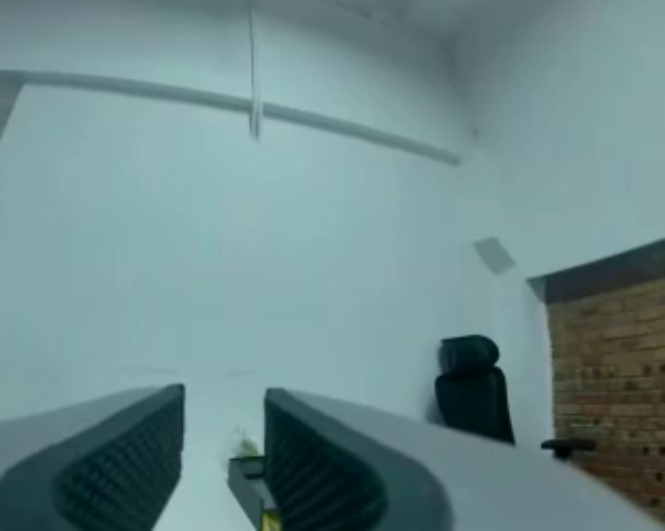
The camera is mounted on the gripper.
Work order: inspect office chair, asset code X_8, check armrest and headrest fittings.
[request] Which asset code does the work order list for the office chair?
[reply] The work order lists the office chair under asset code X_8.
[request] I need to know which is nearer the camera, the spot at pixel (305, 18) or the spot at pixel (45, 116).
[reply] The spot at pixel (45, 116).
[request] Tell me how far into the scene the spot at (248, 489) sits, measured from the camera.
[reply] 26.2 inches.
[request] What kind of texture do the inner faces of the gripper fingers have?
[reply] Ridged, grid-like texture
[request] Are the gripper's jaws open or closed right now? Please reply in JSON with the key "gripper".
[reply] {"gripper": "open"}
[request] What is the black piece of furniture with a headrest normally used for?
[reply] Sitting on
